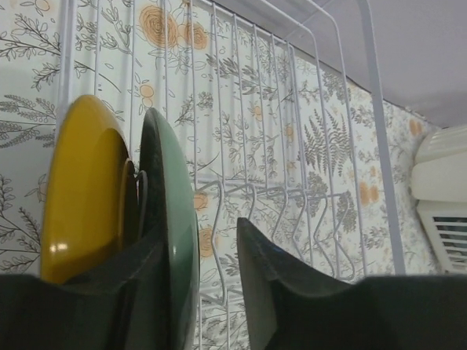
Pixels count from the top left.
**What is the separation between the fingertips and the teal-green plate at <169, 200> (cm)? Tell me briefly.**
roughly 4.5 centimetres

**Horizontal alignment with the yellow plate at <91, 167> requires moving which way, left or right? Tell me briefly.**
Hmm, left.

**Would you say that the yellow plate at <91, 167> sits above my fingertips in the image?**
Yes.

